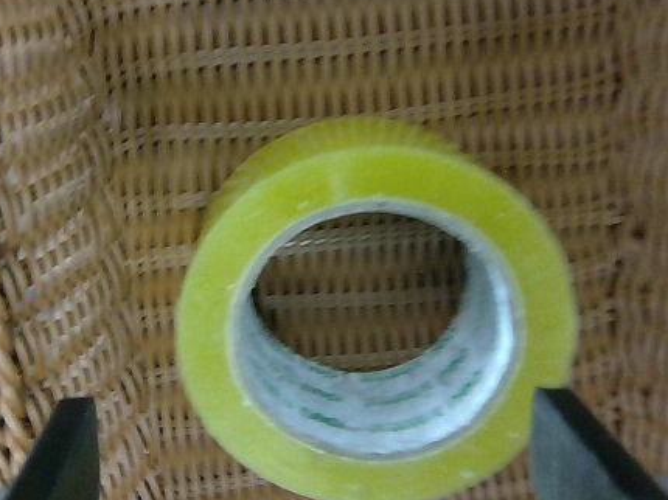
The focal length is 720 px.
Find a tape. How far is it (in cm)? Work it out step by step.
Location: (406, 434)
Edges: (270, 479), (471, 162)
Apparent size = √((471 - 270)² + (479 - 162)²) = 375 px
Physical size ≈ 10.8 cm
Depth = focal length × physical size / apparent size = 720 × 10.8 / 375 = 20.7 cm
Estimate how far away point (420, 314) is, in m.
0.244
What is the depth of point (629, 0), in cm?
22.1
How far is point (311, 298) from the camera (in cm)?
24.5
